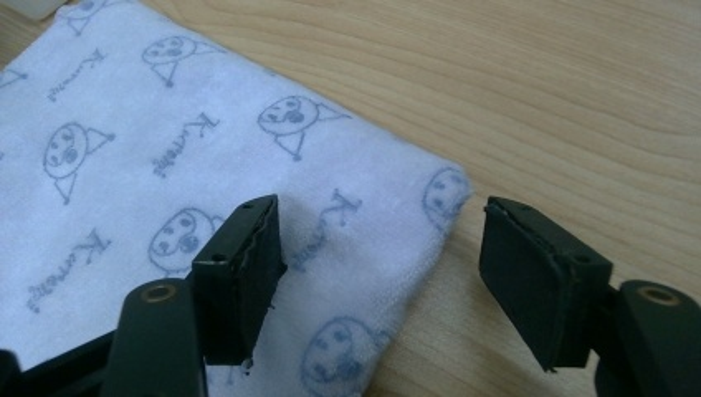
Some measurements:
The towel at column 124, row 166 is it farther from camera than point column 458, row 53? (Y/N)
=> N
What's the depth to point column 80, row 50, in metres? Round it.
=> About 0.14 metres.
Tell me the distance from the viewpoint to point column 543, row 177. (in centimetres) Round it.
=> The depth is 12 centimetres.
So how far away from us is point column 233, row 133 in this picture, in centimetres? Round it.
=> Point column 233, row 133 sits about 12 centimetres away.
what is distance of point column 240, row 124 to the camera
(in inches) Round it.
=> Roughly 5 inches from the viewpoint.
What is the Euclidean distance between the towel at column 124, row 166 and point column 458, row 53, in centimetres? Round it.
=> They're about 14 centimetres apart.
